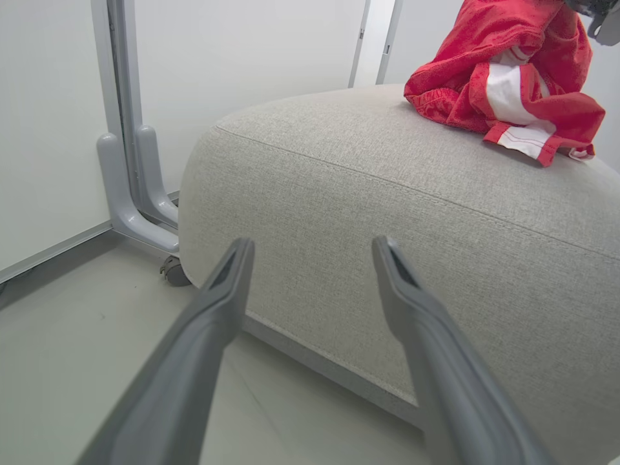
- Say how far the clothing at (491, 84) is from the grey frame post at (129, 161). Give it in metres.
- 0.611 metres
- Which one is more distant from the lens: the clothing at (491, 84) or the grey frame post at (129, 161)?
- the grey frame post
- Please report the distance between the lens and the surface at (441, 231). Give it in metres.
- 0.263 metres
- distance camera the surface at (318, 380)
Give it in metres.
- 0.481 metres
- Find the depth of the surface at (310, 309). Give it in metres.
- 0.354 metres
